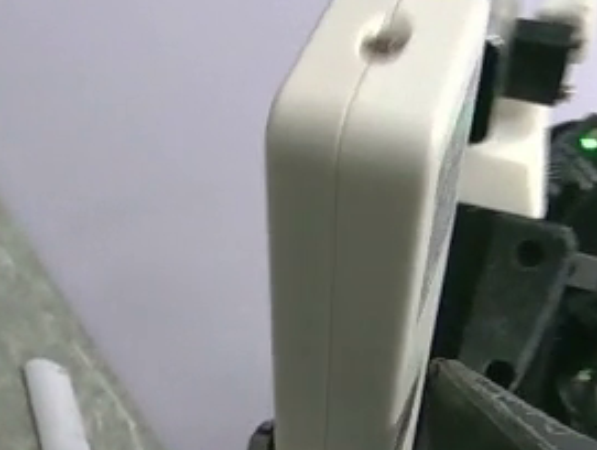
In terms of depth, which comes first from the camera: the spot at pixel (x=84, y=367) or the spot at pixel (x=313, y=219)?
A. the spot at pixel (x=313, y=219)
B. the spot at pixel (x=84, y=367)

A. the spot at pixel (x=313, y=219)

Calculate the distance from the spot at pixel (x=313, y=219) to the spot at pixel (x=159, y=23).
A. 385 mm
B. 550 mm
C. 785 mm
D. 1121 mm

C. 785 mm

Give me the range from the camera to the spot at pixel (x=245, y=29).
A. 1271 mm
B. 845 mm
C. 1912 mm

B. 845 mm

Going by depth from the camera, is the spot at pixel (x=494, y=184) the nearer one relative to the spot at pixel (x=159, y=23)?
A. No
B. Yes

B. Yes

